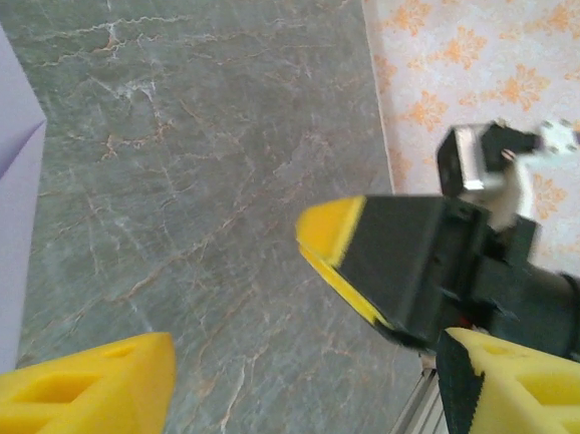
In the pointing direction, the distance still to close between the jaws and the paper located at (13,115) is 8.3 centimetres.
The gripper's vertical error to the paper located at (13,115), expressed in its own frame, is 3.6 centimetres up.
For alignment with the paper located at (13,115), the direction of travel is left.
